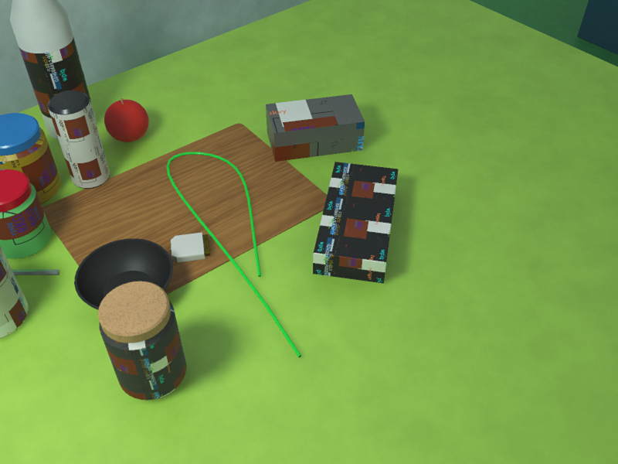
Would you say the jar @ x=142, y=339 is behind the plug @ x=190, y=247, depth-wise, from the camera's view?
A. No B. Yes
-> A
Let me know the depth of the hex key @ x=36, y=271.
A. 38.7 cm B. 81.3 cm
-> B
Is the camera more than 300 cm away from pixel x=240, y=46?
A. No B. Yes
-> A
What's the camera's distance to pixel x=1, y=108?
A. 186.9 cm B. 77.0 cm C. 120.0 cm
-> C
Estimate how far from the lens pixel x=202, y=270 is.
A. 82.2 cm B. 136.4 cm
-> A
Pixel x=19, y=75 — depth?
A. 187.3 cm B. 118.8 cm
-> B
